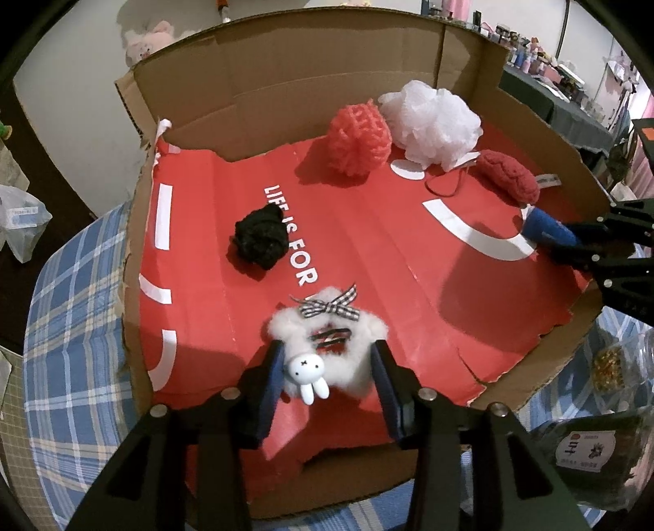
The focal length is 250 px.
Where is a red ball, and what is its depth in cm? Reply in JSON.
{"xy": [359, 141], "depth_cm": 15.1}
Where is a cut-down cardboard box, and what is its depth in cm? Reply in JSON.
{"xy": [241, 89], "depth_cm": 15.1}
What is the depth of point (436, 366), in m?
0.127
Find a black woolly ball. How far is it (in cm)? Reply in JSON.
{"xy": [260, 237], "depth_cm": 13.2}
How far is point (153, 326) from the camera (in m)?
0.096
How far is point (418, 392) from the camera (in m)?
0.077
